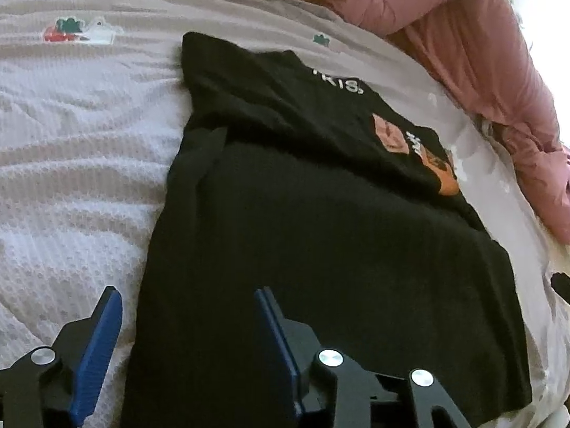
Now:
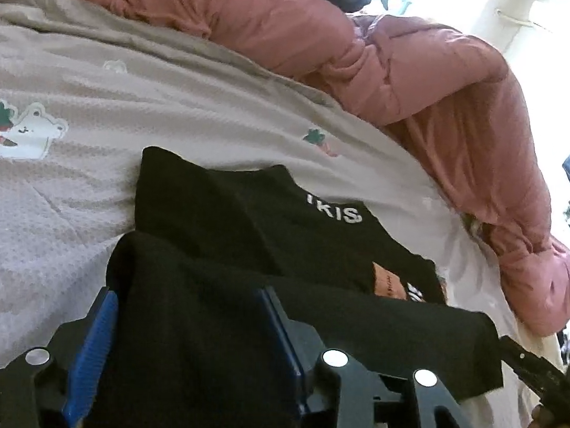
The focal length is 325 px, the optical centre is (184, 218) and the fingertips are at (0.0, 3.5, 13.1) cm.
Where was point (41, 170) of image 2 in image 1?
[113, 50]
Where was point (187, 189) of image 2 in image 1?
[218, 54]
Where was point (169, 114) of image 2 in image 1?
[200, 21]
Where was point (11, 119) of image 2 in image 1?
[80, 28]
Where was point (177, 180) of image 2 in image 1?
[210, 50]
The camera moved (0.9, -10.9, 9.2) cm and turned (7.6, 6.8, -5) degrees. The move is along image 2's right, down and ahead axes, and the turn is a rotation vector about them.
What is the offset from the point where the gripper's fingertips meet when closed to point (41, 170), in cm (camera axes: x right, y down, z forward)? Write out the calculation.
Match in image 1: (113, 50)
Lens distortion: too large to triangulate
Estimated depth ≈ 22.7 cm
Right of the camera ≈ -10.8 cm
Down from the camera ≈ -3.6 cm
From the fingertips = (right, down, depth) − fingertips = (-10.8, -3.6, 22.7) − (0.0, 3.5, 13.1) = (-10.8, -7.1, 9.6) cm
Between the fingers? no
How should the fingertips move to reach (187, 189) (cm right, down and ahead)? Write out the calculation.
Match in image 1: (218, 54)
Lens distortion: too large to triangulate
Estimated depth ≈ 24.5 cm
Right of the camera = (x − centre x) × depth / focal length = (187 − 184) × 24.5 / 325 = 0.2 cm
Down from the camera = (y − centre y) × depth / focal length = (189 − 218) × 24.5 / 325 = -2.2 cm
From the fingertips = (right, down, depth) − fingertips = (0.2, -2.2, 24.5) − (0.0, 3.5, 13.1) = (0.2, -5.7, 11.4) cm
Between the fingers? no
